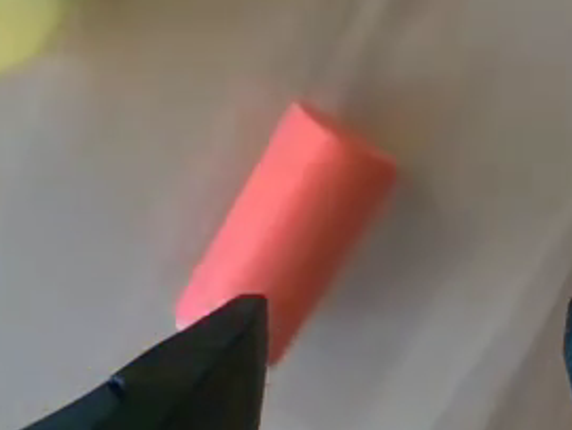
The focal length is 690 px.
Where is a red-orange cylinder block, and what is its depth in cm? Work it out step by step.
Position in the image: (323, 181)
Edge pixels: (232, 208), (338, 270)
Apparent span = sqrt((338 - 232)**2 + (270 - 208)**2) = 123 px
True span ~ 2.8 cm
Distance from the camera = focal length * true span / apparent span = 690 * 2.8 / 123 = 15.7 cm
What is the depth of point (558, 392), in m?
0.190
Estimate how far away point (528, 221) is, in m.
0.179
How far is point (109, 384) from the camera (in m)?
0.074
